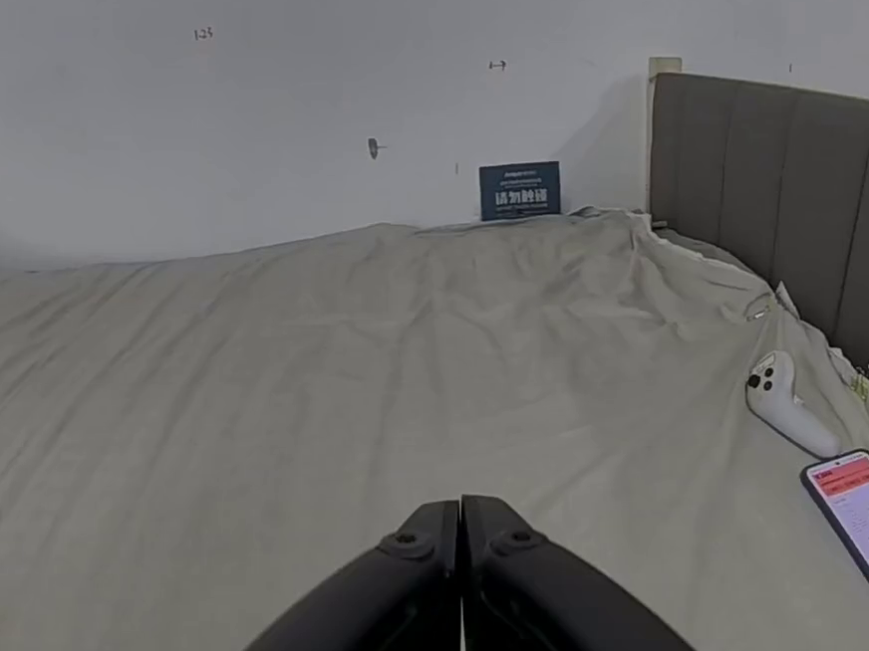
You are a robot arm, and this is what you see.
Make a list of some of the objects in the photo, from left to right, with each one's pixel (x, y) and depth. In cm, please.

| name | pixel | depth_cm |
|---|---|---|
| dark blue sign card | [516, 190] | 123.1 |
| white game controller | [770, 396] | 49.2 |

